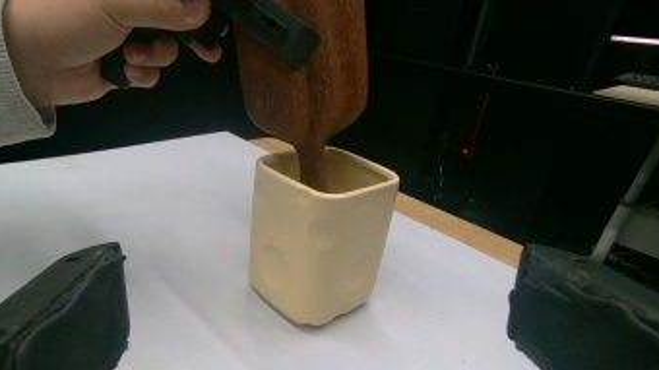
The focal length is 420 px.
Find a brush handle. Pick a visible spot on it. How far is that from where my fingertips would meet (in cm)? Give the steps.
Where the fingertips would meet: pixel (313, 264), depth ≈ 11.2 cm
Brush handle: pixel (311, 78), depth ≈ 26.2 cm
Forward = object depth - fingertip depth = 26.2 - 11.2 = 15.0 cm
Right of the fingertips ≈ 1.1 cm
Down from the fingertips ≈ -10.5 cm
Total distance = sqrt(forward^2 + right^2 + down^2) = sqrt(15.0^2 + 1.1^2 + (-10.5)^2) = 18.3 cm
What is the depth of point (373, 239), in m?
0.29
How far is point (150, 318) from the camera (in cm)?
30.6
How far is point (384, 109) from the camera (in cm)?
166.0
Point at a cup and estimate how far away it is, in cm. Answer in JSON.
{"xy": [318, 235], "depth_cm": 26.6}
